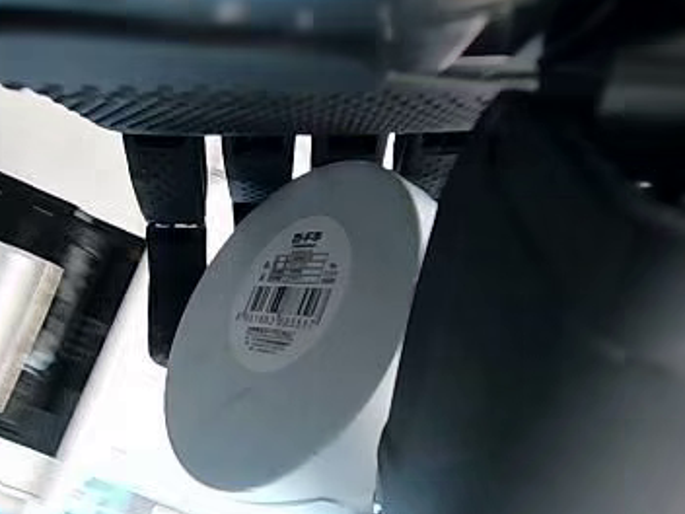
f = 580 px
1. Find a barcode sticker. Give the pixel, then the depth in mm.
(290, 296), 102 millimetres
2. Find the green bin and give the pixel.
I can't find the green bin in this picture.
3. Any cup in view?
yes
